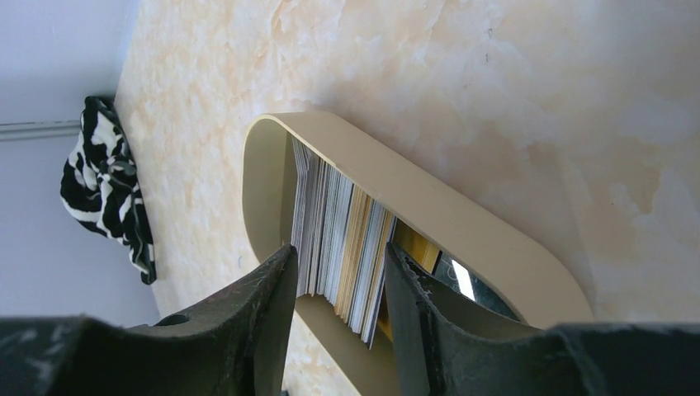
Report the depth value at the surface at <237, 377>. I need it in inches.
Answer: I'd say 2.6 in.
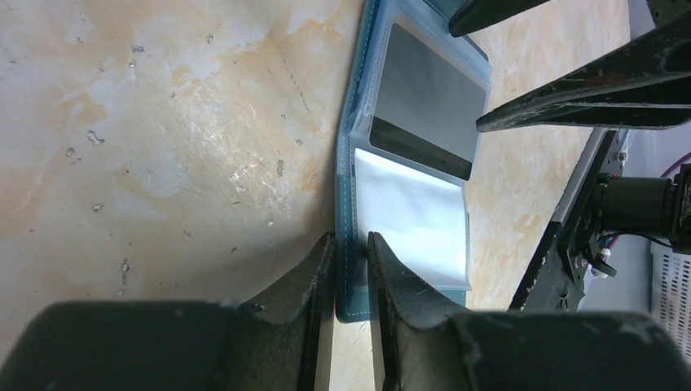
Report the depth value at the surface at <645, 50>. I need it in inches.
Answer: I'd say 4.2 in.
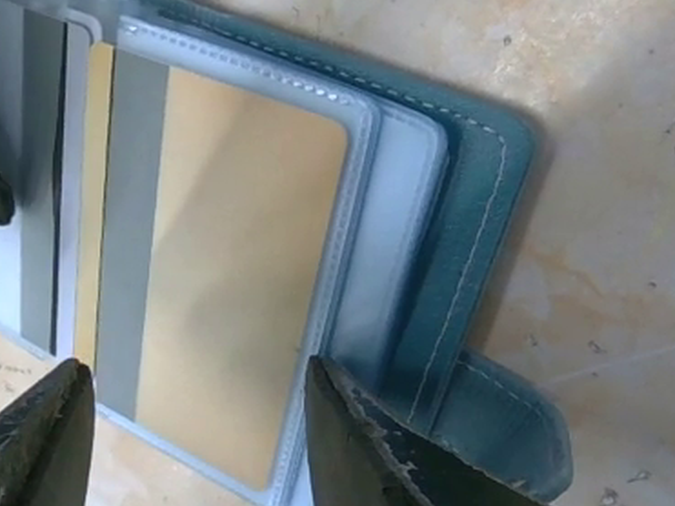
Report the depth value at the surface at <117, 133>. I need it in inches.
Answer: I'd say 6.0 in.
